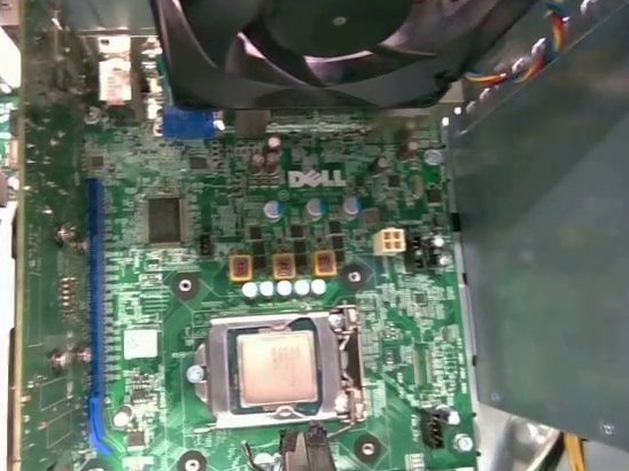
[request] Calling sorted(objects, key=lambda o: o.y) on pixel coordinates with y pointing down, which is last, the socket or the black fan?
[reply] the socket
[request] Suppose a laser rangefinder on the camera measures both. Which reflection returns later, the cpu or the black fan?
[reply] the cpu
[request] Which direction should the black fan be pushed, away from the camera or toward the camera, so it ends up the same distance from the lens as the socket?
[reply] away from the camera
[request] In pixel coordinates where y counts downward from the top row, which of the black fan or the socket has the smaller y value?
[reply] the black fan
